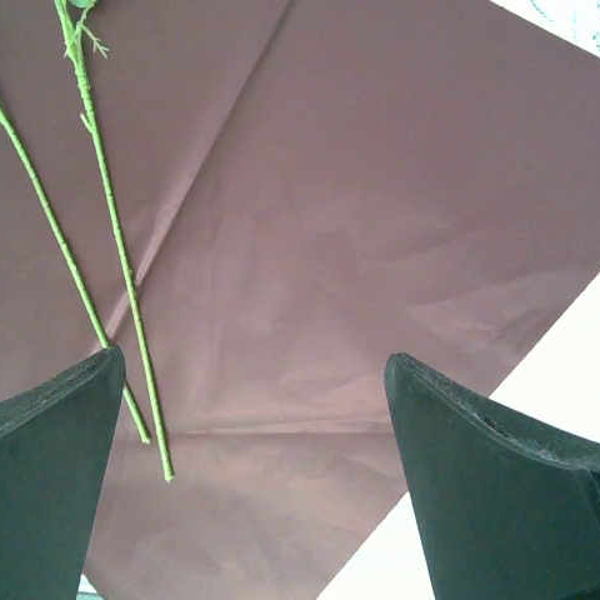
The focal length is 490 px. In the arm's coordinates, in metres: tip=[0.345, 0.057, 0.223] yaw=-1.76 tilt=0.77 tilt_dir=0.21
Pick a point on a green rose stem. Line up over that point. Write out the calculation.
Green rose stem: pixel (71, 31)
Spot straight below the gripper: (363, 279)
Error right in the image ≈ -0.223 m
Error up in the image ≈ 0.181 m
Image right, in the arm's axes = (cos(yaw), sin(yaw)) = (cos(-1.76), sin(-1.76)) = (-0.188, -0.982)
Image up, in the arm's axes = (-sin(yaw), cos(yaw)) = (0.982, -0.188)
Move = error right · image right + error up · image up = -0.223 · (-0.188, -0.982) + 0.181 · (0.982, -0.188) = (0.220, 0.185) m
Target = tip + move = (0.345, 0.057) + (0.220, 0.185) = (0.565, 0.242) m
Distance to move = √(0.220² + 0.185²) = 0.287 m
Already lined up (within 0.02 m)? 0.287 ≥ 0.02, so no
